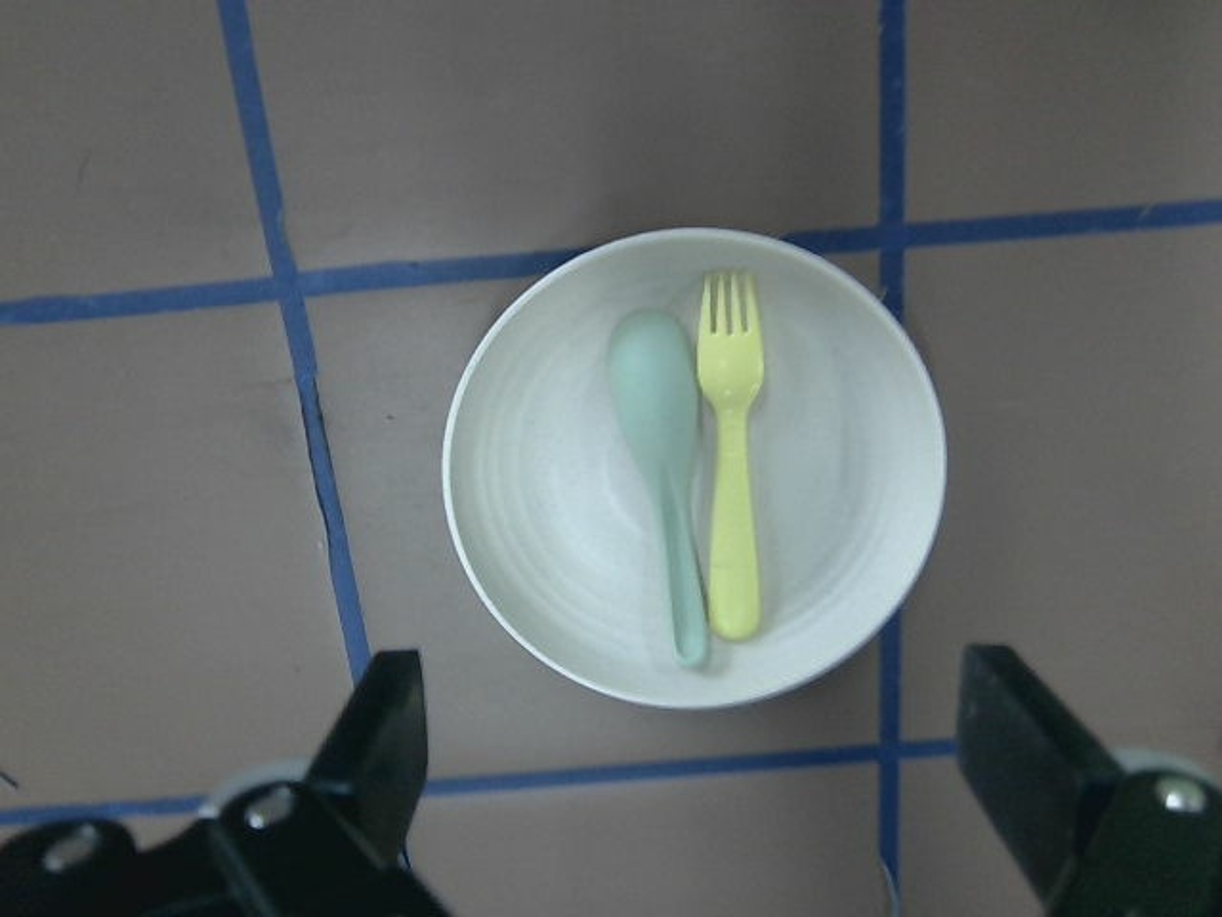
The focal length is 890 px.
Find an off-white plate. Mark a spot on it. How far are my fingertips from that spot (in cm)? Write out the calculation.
Where the fingertips would meet: pixel (690, 671), depth ≈ 15.9 cm
Off-white plate: pixel (554, 530), depth ≈ 38.0 cm
Ahead = object depth - fingertip depth = 38.0 - 15.9 = 22.1 cm
Right of the fingertips ≈ -4.2 cm
Down from the fingertips ≈ -0.7 cm
Straight-line distance = sqrt(ahead^2 + right^2 + down^2) = sqrt(22.1^2 + (-4.2)^2 + (-0.7)^2) = 22.5 cm
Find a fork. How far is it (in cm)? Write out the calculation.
Position in the image: (728, 342)
Opposite edges: (730, 272), (730, 639)
Apparent size = 639 - 272 = 367 px
Physical size ≈ 15.5 cm
Distance = focal length * physical size / apparent size = 890 * 15.5 / 367 = 37.6 cm
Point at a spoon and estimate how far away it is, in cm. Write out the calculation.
Position in the image: (652, 367)
Opposite edges: (641, 310), (700, 664)
Apparent size = sqrt((700 - 641)^2 + (664 - 310)^2) = 359 px
Physical size ≈ 15.4 cm
Distance = focal length * physical size / apparent size = 890 * 15.4 / 359 = 38.2 cm
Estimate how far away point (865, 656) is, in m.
0.409
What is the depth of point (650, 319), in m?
0.355
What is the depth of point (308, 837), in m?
0.093
